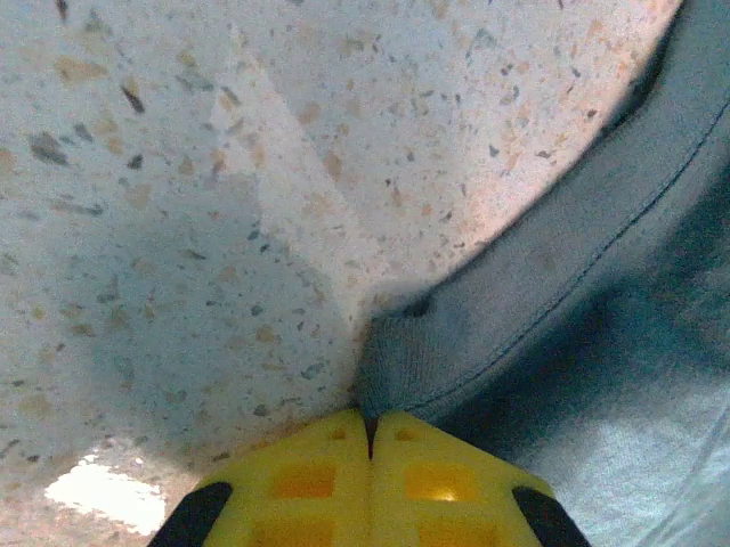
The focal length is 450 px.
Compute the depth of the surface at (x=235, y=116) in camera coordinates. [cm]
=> 6.1 cm
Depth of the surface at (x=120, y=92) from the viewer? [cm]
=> 5.4 cm
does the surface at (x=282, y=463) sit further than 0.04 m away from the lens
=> Yep
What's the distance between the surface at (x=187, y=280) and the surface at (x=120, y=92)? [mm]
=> 27 mm
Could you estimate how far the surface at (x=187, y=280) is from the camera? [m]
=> 0.067 m
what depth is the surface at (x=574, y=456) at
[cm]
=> 10.2 cm
